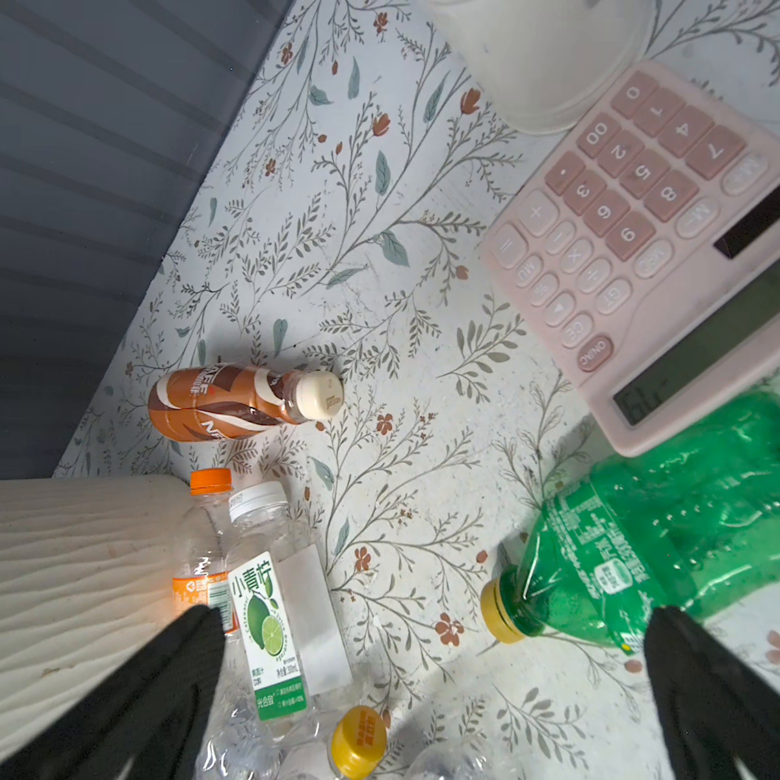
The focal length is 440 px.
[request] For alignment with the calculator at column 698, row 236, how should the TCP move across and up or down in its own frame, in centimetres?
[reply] right: 11.2 cm and up: 5.6 cm
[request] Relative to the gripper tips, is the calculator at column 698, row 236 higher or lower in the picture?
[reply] higher
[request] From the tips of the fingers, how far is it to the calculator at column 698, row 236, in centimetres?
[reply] 17.7 cm
